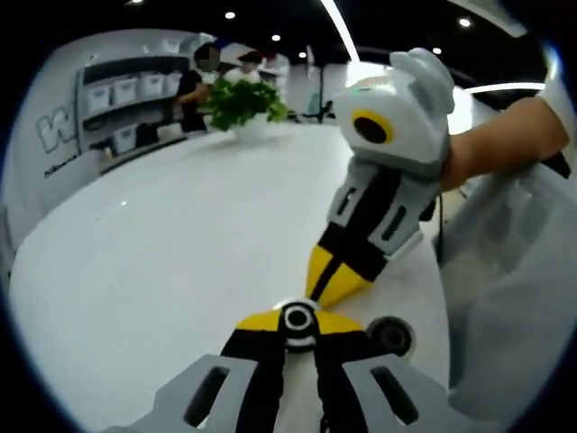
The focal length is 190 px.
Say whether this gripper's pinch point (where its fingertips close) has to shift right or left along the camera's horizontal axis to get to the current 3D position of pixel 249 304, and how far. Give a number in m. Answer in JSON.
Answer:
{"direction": "left", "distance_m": 0.042}

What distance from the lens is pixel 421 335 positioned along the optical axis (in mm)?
118

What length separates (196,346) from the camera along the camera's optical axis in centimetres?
11.2

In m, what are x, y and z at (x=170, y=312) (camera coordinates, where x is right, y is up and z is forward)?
(-0.112, -0.082, 0.133)

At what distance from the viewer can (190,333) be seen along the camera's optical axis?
12.1 cm

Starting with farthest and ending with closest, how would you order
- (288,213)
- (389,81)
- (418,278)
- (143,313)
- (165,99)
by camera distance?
1. (165,99)
2. (288,213)
3. (418,278)
4. (143,313)
5. (389,81)

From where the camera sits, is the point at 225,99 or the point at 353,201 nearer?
the point at 353,201

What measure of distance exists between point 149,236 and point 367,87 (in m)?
0.304

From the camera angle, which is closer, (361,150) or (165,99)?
(361,150)

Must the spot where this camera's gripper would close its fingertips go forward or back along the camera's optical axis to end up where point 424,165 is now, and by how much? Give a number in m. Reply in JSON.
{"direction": "back", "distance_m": 0.019}

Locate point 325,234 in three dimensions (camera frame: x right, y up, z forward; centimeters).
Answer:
(2.6, -1.0, 15.5)

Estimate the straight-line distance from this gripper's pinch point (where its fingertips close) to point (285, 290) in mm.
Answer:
53

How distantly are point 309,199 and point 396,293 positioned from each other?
0.668 ft

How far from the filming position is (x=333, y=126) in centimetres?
152.9

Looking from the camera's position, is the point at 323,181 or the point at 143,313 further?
the point at 323,181

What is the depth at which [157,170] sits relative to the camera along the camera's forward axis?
19.62 inches

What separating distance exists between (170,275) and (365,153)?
0.722 ft

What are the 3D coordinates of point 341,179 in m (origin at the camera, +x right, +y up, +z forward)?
(0.103, 0.094, 0.404)

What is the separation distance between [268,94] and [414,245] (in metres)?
0.721

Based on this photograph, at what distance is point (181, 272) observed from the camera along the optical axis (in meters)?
0.175

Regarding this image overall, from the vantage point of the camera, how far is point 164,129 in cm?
174.1

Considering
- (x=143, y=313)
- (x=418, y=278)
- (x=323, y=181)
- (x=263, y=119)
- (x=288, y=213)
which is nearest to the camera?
(x=143, y=313)

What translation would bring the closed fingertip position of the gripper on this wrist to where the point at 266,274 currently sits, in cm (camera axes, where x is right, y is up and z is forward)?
(-3.1, 0.7, 6.6)

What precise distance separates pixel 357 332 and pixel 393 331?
0.199 ft

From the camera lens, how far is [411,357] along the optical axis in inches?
4.03

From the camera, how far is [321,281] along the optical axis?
5.64 inches

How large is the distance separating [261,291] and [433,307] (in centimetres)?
17.0
